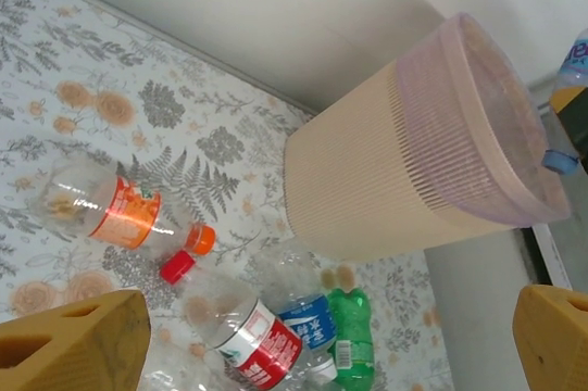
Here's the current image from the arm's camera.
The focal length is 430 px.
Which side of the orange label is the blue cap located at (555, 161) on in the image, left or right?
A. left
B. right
B.
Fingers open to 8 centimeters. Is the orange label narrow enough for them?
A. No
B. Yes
B.
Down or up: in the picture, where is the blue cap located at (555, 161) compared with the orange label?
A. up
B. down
A.
